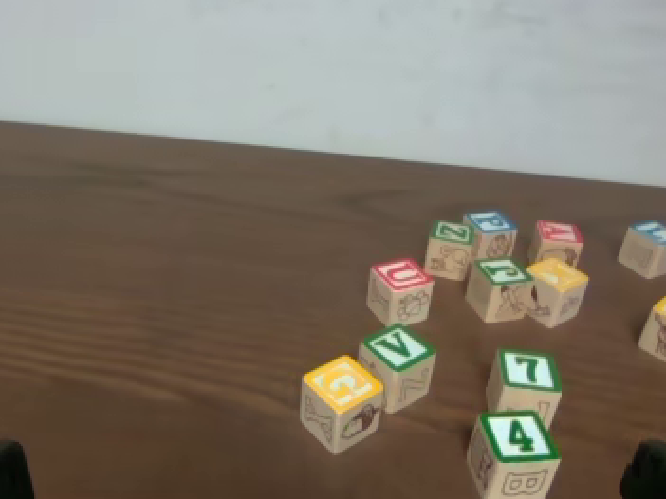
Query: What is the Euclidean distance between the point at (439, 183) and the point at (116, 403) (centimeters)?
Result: 36.5 cm
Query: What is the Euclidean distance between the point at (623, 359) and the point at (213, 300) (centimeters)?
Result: 25.9 cm
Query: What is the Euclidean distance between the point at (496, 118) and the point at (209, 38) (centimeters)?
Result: 28.1 cm
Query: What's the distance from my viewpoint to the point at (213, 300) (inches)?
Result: 15.8 in
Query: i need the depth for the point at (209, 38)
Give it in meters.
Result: 0.579 m
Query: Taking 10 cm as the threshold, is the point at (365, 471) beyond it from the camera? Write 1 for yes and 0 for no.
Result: 1
